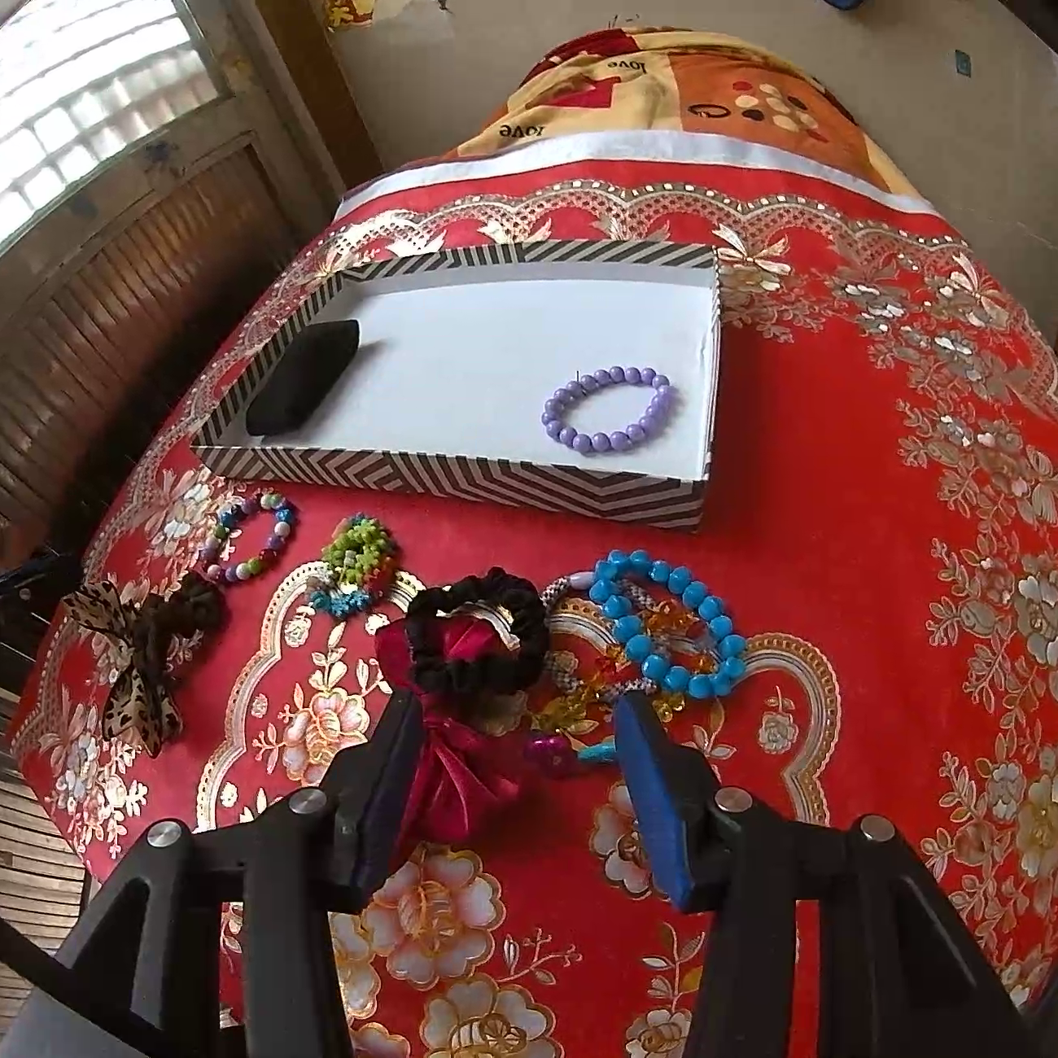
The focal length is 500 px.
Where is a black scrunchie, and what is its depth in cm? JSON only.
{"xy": [499, 674], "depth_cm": 17.8}
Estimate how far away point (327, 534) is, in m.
0.270
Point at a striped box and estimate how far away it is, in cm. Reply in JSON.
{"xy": [548, 487], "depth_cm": 21.6}
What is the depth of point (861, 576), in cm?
18.6
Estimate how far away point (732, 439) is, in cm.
23.7
